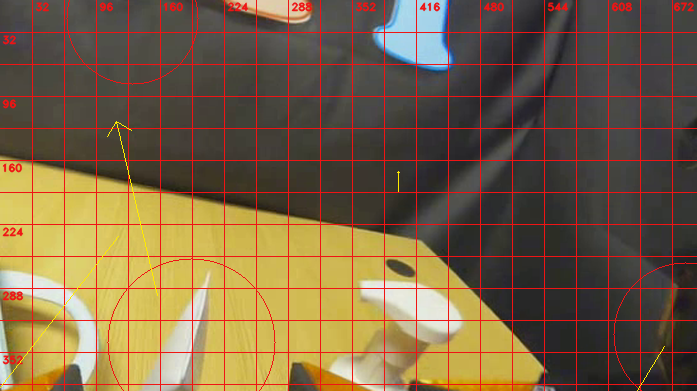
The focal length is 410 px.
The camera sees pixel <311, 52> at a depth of 56.6 cm.
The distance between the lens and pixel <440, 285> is 63.0 cm.
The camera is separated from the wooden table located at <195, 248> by 45.7 cm.
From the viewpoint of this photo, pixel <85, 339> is 20.2 cm away.
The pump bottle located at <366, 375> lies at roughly 16.1 cm from the camera.
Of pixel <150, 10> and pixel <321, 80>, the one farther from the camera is pixel <321, 80>.
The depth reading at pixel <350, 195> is 70.3 cm.
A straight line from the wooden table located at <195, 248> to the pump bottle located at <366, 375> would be 35.5 cm long.
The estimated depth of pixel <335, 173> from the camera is 67.2 cm.
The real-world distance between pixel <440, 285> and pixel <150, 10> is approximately 62.7 cm.
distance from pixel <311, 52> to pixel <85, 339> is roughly 51.5 cm
